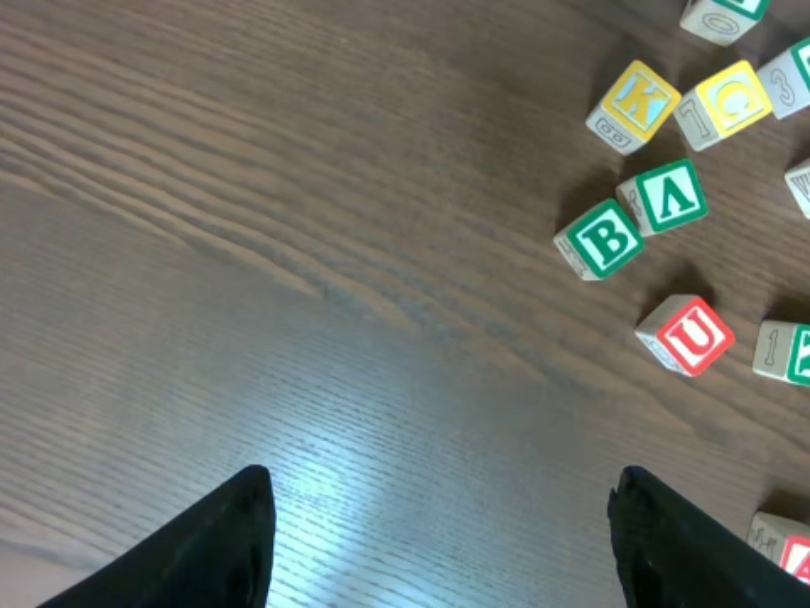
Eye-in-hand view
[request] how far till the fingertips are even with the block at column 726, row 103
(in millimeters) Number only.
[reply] 213
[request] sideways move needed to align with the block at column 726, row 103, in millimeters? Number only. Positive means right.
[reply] 141
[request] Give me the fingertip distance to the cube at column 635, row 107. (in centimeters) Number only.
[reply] 23.7
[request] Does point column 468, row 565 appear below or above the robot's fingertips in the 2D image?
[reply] below
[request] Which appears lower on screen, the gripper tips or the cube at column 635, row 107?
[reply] the gripper tips
